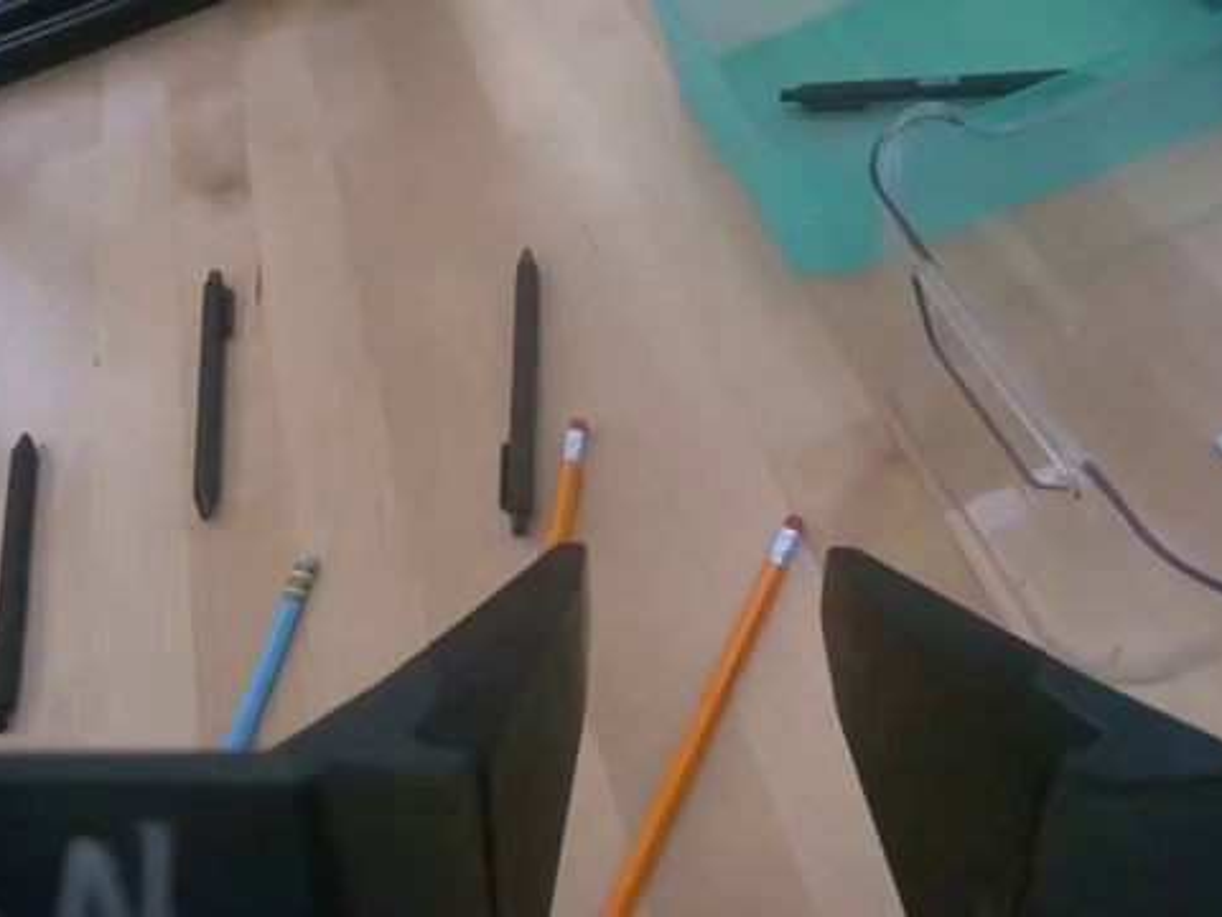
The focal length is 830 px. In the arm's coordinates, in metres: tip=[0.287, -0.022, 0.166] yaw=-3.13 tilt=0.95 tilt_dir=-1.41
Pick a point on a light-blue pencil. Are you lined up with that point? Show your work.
Light-blue pencil: pixel (268, 666)
Spot straight below the gripper: (787, 819)
Gap right in the image ≈ -0.185 m
Gap up in the image ≈ 0.057 m
Image right, in the arm's axes = (cos(yaw), sin(yaw)) = (cos(-3.13), sin(-3.13)) = (-1.000, -0.012)
Image up, in the arm's axes = (-sin(yaw), cos(yaw)) = (0.012, -1.000)
Move = gap right × image right + gap up × image up = -0.185 × (-1.000, -0.012) + 0.057 × (0.012, -1.000) = (0.186, -0.055) m
Target = tip + move = (0.287, -0.022) + (0.186, -0.055) = (0.473, -0.077) m
Distance to move = √(0.186² + (-0.055)²) = 0.194 m
Lined up (within 0.02 m)? 0.194 ≥ 0.02, so no
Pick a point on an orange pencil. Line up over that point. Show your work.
Orange pencil: pixel (716, 699)
Spot straight below the gripper: (787, 819)
Gap right in the image ≈ -0.020 m
Gap up in the image ≈ 0.036 m
Image right, in the arm's axes = (cos(yaw), sin(yaw)) = (cos(-3.13), sin(-3.13)) = (-1.000, -0.012)
Image up, in the arm's axes = (-sin(yaw), cos(yaw)) = (0.012, -1.000)
Move = gap right × image right + gap up × image up = -0.020 × (-1.000, -0.012) + 0.036 × (0.012, -1.000) = (0.020, -0.036) m
Target = tip + move = (0.287, -0.022) + (0.020, -0.036) = (0.307, -0.058) m
Distance to move = √(0.020² + (-0.036)²) = 0.041 m
Lined up before moving (within 0.02 m)? 0.041 ≥ 0.02, so no
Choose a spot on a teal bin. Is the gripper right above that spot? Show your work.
Teal bin: pixel (749, 47)
Spot straight below the gripper: (787, 819)
Gap right in the image ≈ 0.019 m (measured parallel to the ground, though from here the point appears left of the landing spot)
Gap up in the image ≈ 0.375 m
Image right, in the arm's axes = (cos(yaw), sin(yaw)) = (cos(-3.13), sin(-3.13)) = (-1.000, -0.012)
Image up, in the arm's axes = (-sin(yaw), cos(yaw)) = (0.012, -1.000)
Move = gap right × image right + gap up × image up = 0.019 × (-1.000, -0.012) + 0.375 × (0.012, -1.000) = (-0.014, -0.375) m
Target = tip + move = (0.287, -0.022) + (-0.014, -0.375) = (0.273, -0.397) m
Distance to move = √((-0.014)² + (-0.375)²) = 0.375 m
Lined up (within 0.02 m)? 0.375 ≥ 0.02, so no
